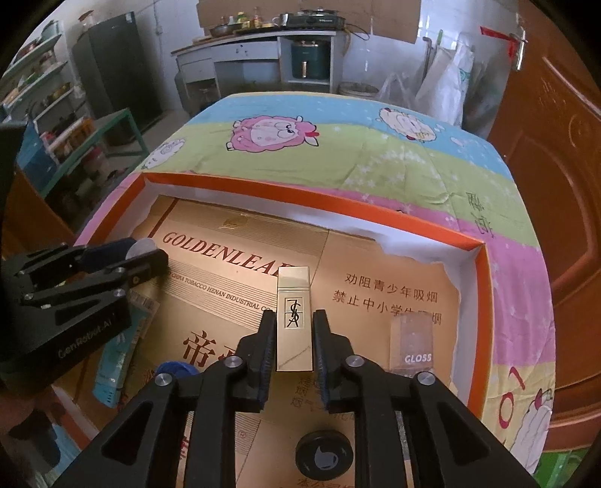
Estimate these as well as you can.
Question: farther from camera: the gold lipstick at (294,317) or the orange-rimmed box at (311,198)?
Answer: the orange-rimmed box

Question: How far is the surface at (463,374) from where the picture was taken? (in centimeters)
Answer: 9.8cm

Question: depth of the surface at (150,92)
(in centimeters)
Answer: 165.7cm

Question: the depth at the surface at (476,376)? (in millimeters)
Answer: 87mm

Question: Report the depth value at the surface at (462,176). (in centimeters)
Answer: 21.2cm

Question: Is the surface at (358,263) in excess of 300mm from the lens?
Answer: no

